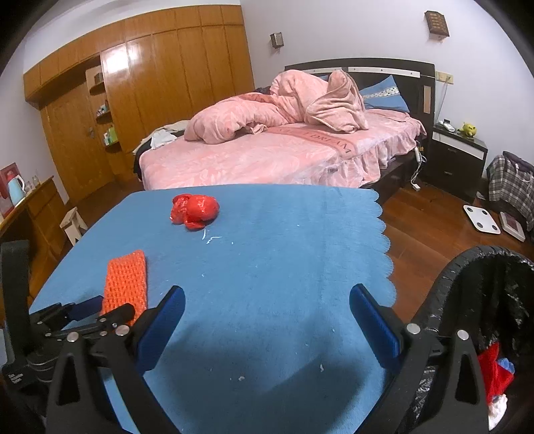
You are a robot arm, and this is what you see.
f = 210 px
**I'd like to know the width of the red glove located at (190,210).**
Just about 5.0 centimeters.

**The blue table cover located at (267,350) to the red glove located at (190,210), how far?**
Just about 21.5 centimeters.

